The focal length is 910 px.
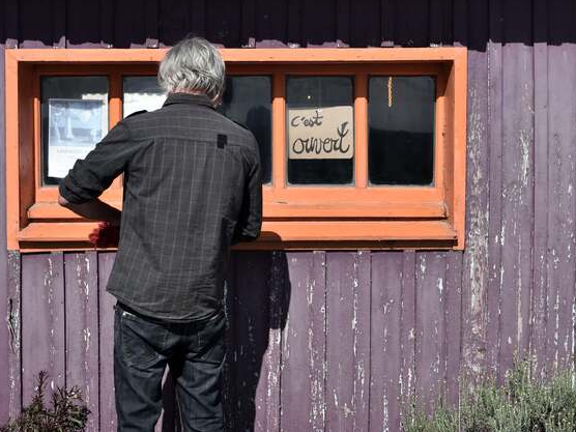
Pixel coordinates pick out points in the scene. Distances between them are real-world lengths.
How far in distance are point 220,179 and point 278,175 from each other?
98 centimetres

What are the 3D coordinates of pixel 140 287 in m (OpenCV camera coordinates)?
(-0.61, 0.30, 3.76)

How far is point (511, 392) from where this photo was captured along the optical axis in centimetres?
450

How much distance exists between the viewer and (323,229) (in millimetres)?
4669

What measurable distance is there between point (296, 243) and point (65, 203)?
4.02 feet

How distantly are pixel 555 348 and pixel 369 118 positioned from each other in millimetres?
1537

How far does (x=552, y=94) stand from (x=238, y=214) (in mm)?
1824

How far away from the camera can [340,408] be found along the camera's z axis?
474 cm

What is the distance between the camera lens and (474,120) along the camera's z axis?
470 centimetres

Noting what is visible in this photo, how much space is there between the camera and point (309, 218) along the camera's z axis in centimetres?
469

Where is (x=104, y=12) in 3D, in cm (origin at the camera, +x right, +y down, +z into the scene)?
(-93, -103, 458)

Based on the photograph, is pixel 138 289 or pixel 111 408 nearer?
pixel 138 289

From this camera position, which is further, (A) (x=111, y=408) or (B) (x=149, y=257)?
(A) (x=111, y=408)

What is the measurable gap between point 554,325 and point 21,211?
9.20 ft

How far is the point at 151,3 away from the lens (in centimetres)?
460

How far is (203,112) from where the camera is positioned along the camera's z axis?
3.84m

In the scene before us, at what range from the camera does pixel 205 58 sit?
3.86 m

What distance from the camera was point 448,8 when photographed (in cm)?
469

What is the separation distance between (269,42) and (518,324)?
1938 mm

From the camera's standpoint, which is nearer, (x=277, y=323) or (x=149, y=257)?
(x=149, y=257)

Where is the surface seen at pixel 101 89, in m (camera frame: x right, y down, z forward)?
(-0.98, -0.66, 4.74)
